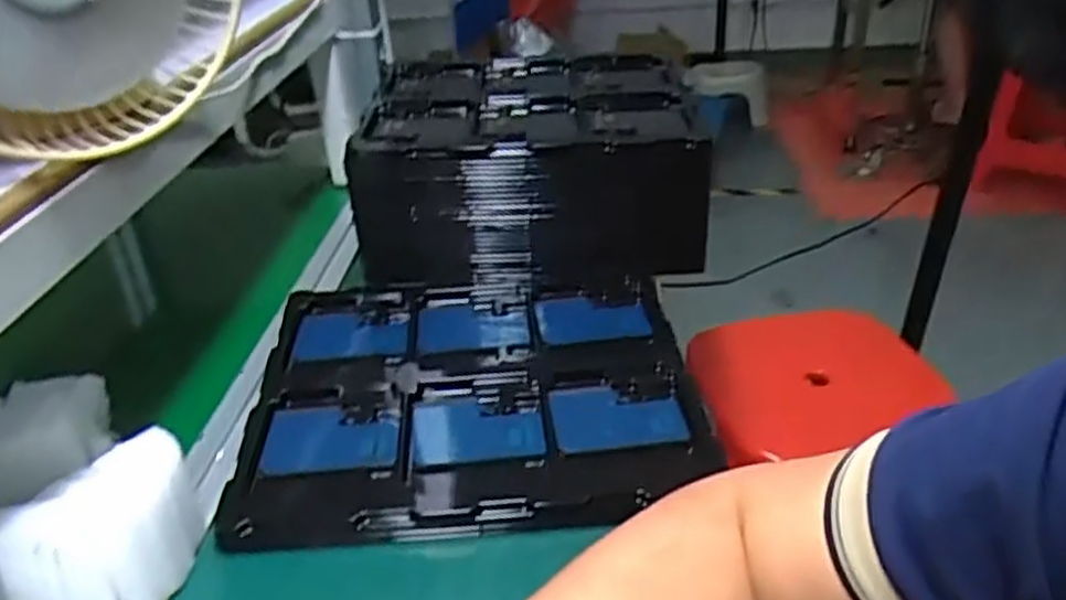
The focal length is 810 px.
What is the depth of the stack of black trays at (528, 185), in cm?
81.6
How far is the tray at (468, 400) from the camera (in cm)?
61.5
